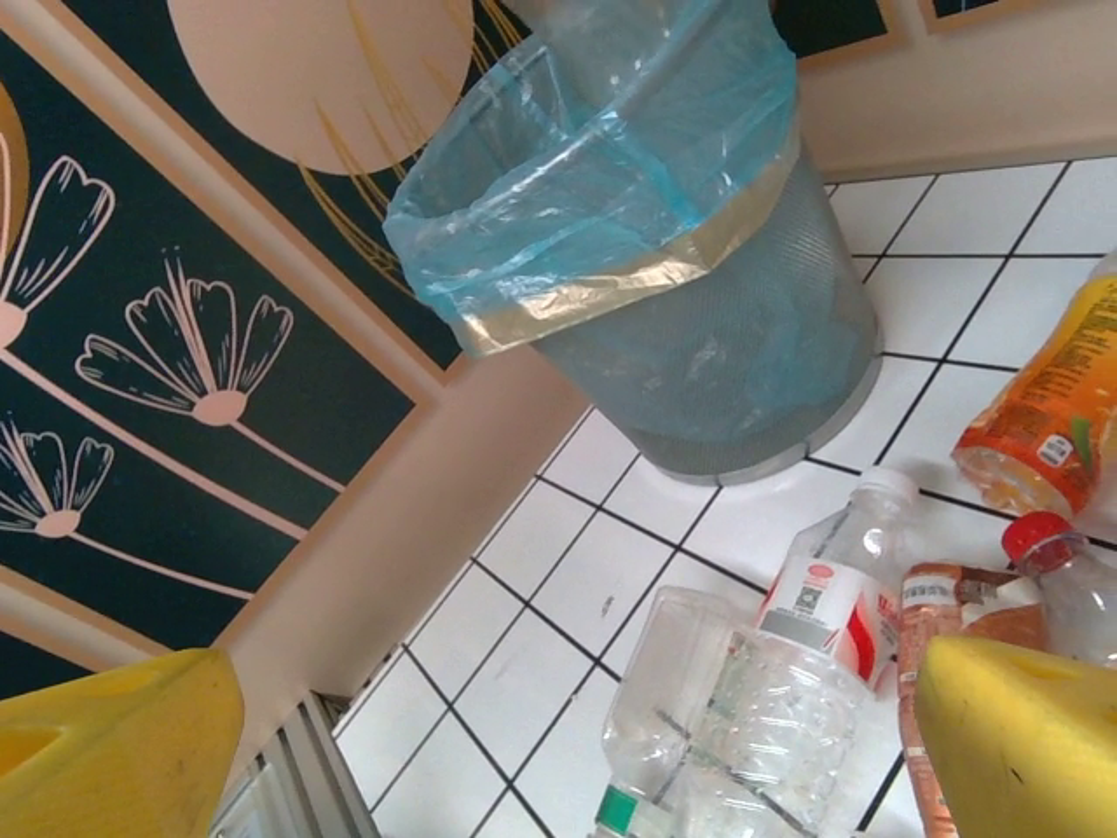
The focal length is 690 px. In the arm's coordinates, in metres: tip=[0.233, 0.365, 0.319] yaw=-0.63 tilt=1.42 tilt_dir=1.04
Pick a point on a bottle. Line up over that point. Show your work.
Bottle: at (777, 728)
Where the gripper would land: below the image
Error right in the image ~ -0.060 m
Error up in the image ~ 0.135 m
Image right, in the arm's axes = (cos(yaw), sin(yaw)) = (cos(-0.63), sin(-0.63)) = (0.808, -0.589)
Image up, in the arm's axes = (-sin(yaw), cos(yaw)) = (0.589, 0.808)
Move = error right * image right + error up * image up = -0.060 * (0.808, -0.589) + 0.135 * (0.589, 0.808) = (0.031, 0.144) m
New position = tip + move = (0.233, 0.365) + (0.031, 0.144) = (0.264, 0.509) m
Distance to move = sqrt(0.031**2 + 0.144**2) = 0.147 m
Already lined up (within 0.02 m)? 0.147 >= 0.02, so no
